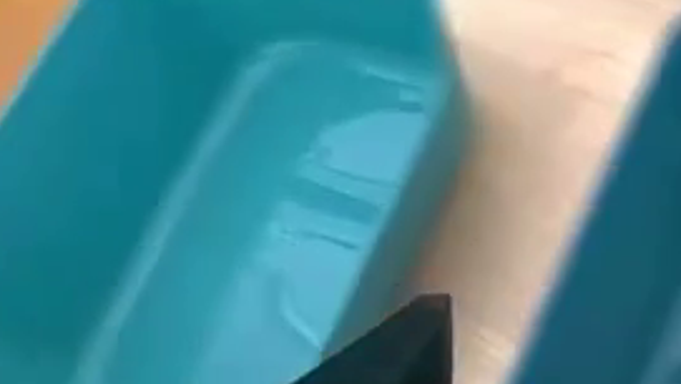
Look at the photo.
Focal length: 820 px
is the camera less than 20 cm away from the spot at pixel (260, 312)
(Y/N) N
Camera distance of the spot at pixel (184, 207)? Around 36.7 cm
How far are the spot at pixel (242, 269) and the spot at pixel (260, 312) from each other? Around 2.1 cm
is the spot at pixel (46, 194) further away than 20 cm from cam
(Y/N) Y
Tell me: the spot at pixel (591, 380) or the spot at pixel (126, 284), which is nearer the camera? The spot at pixel (591, 380)
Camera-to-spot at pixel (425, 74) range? Around 33.2 cm
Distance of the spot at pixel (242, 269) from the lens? Around 34.0 cm
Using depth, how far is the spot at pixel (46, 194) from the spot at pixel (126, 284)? Around 5.2 cm
